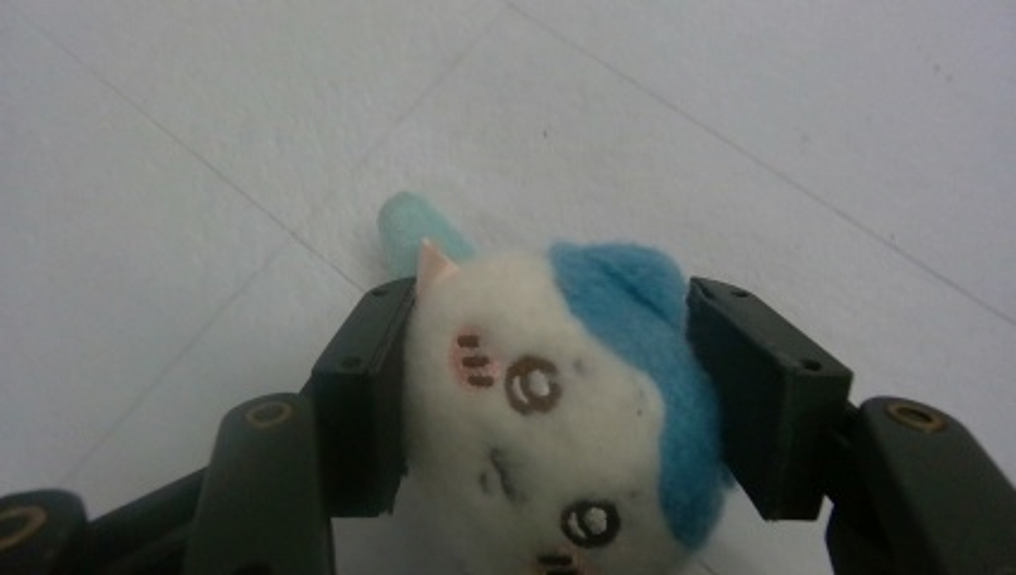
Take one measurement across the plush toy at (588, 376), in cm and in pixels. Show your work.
Real span ≈ 4.2 cm
Edge pixels: (405, 399), (695, 364)
Span in the image = √((695 − 405)² + (399 − 364)²) = 292 px
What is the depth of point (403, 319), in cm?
8.2
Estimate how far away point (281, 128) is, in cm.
14.6
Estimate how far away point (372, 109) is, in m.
0.147
